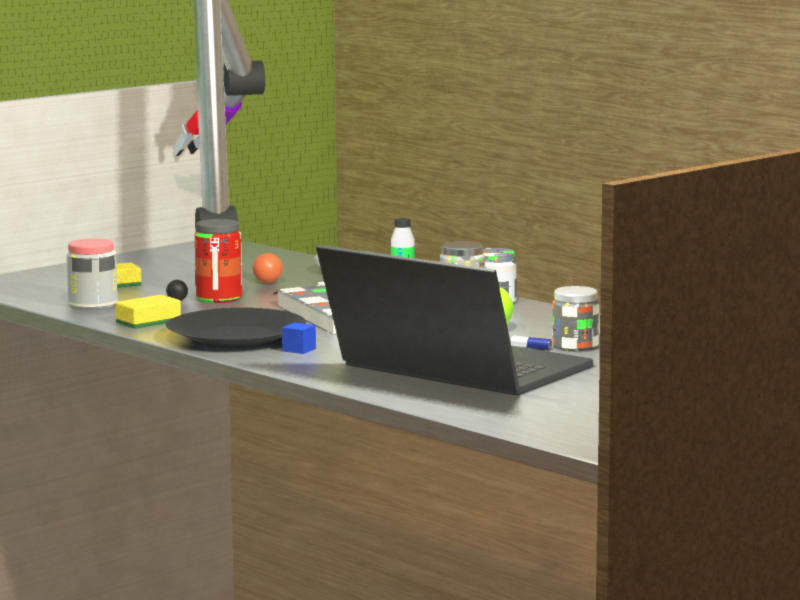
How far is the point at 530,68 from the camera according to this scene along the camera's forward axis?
7149 mm

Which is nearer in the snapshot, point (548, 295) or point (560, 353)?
point (560, 353)

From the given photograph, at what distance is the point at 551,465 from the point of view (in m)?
2.98

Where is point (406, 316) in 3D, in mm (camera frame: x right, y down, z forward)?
(10, 25, 3324)

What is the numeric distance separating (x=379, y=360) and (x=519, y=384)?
247 mm

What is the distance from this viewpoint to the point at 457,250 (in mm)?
3776

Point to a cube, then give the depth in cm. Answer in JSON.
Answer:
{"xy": [298, 338], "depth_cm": 353.0}

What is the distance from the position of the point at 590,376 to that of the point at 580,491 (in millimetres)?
2394

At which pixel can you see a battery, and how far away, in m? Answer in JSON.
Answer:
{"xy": [531, 342], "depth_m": 3.551}

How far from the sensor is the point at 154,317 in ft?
12.26

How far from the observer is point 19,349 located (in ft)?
13.88

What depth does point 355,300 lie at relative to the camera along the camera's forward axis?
3373 mm

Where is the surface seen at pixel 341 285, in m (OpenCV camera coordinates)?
(-0.091, -0.023, 3.374)

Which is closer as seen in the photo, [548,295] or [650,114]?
[650,114]

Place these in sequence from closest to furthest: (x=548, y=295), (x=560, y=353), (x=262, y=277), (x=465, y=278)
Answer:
1. (x=465, y=278)
2. (x=560, y=353)
3. (x=262, y=277)
4. (x=548, y=295)

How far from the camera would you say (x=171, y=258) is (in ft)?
14.15

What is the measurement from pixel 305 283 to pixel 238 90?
38.9 centimetres

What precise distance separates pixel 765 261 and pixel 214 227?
1.17 meters

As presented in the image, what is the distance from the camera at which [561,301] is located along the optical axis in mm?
3532
